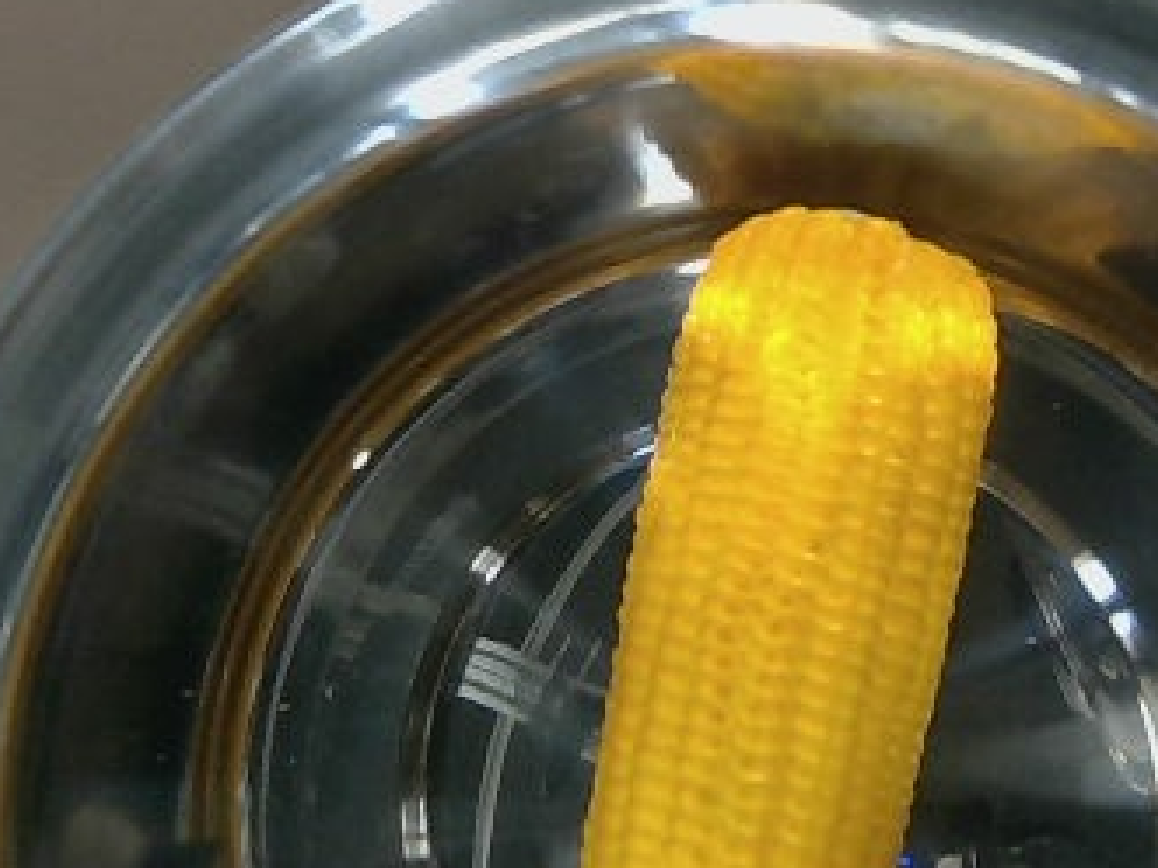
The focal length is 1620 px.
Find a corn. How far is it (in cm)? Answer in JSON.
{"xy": [799, 551], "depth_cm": 23.6}
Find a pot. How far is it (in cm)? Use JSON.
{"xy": [246, 565], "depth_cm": 27.1}
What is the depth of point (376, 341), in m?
0.271
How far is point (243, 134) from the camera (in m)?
0.235
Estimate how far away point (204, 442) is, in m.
0.253
